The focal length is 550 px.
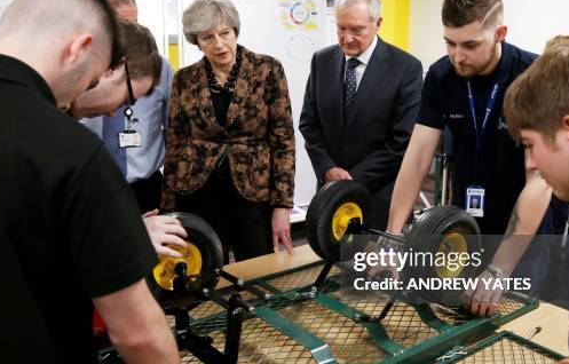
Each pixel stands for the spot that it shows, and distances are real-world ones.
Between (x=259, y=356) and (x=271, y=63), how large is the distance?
1.38 metres

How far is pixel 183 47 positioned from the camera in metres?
4.57

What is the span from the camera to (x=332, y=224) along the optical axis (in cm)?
188

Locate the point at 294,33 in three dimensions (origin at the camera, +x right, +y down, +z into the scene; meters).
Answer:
(0.10, -1.38, 5.16)

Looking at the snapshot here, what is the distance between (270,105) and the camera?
8.02 feet

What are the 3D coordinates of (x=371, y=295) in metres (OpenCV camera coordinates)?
(0.30, 0.40, 1.90)

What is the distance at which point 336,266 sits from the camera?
7.01 feet

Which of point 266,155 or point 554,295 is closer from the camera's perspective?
point 554,295

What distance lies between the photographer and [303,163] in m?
5.38

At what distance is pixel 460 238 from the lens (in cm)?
178

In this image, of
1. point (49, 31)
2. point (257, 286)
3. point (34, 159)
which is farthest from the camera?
point (257, 286)

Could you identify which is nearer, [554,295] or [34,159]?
[34,159]

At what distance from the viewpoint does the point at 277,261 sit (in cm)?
222

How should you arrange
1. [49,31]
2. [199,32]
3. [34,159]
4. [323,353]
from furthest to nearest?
[199,32] → [323,353] → [49,31] → [34,159]

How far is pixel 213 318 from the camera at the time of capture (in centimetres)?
171

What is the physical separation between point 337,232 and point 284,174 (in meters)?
0.61

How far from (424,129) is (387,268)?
2.04 feet

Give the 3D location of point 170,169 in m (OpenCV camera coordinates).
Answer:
(-0.50, -0.05, 2.41)

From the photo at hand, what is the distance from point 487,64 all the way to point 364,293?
35.7 inches

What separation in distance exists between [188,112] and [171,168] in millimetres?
258

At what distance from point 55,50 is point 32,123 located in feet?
0.65

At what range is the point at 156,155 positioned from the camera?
261 cm
